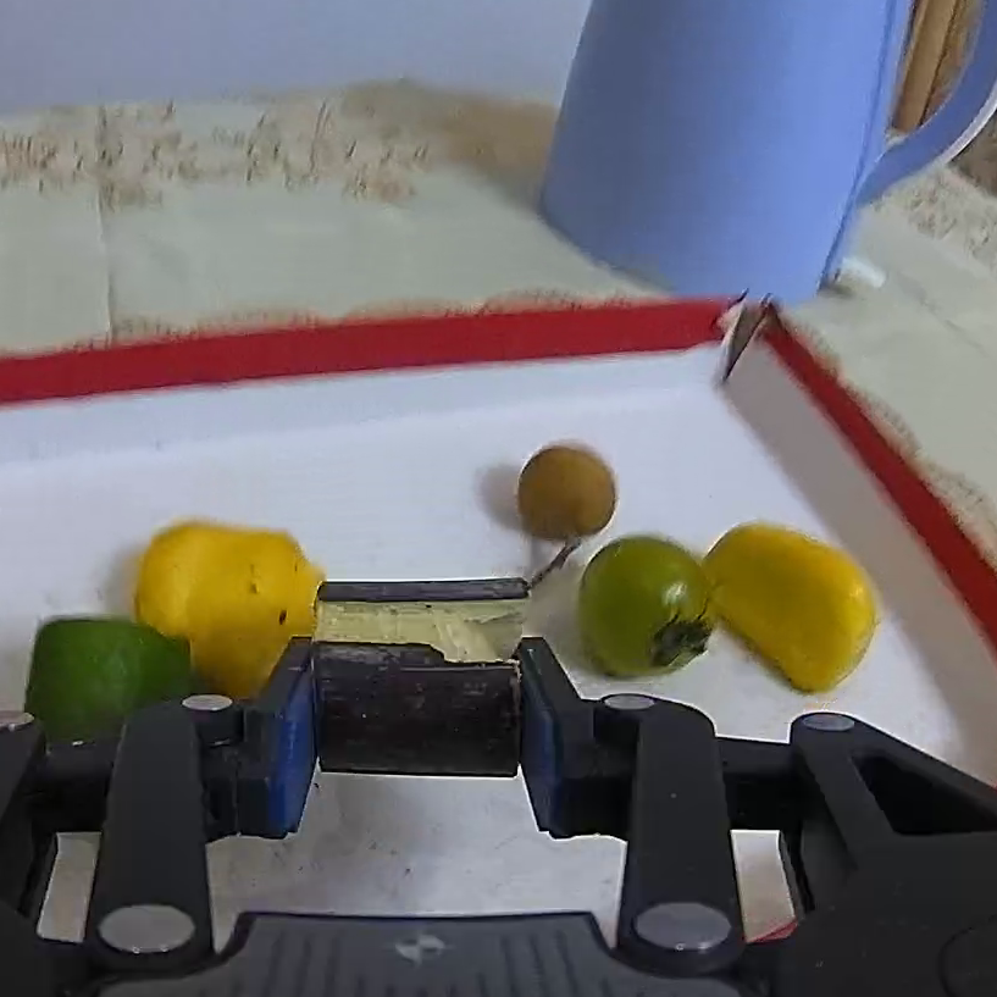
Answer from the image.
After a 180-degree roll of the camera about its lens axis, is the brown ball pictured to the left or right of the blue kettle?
right
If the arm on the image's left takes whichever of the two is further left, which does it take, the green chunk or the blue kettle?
the green chunk
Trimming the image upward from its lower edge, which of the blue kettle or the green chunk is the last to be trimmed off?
the blue kettle
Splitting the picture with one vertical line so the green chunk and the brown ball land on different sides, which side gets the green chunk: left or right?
left
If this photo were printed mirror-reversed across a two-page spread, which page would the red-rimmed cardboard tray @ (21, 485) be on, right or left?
right
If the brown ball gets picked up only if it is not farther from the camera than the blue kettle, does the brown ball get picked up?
yes
